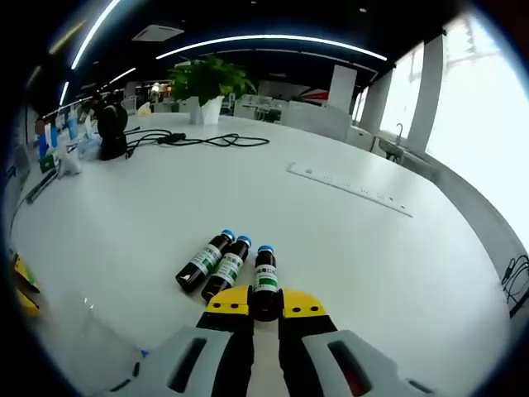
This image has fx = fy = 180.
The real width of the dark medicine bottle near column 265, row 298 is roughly 1.5 centimetres.
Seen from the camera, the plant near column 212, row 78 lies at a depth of 50.7 centimetres.
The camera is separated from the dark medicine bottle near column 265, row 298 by 9.6 centimetres.
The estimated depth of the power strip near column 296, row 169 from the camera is 36.7 centimetres.
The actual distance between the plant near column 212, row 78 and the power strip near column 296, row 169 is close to 50.9 centimetres.
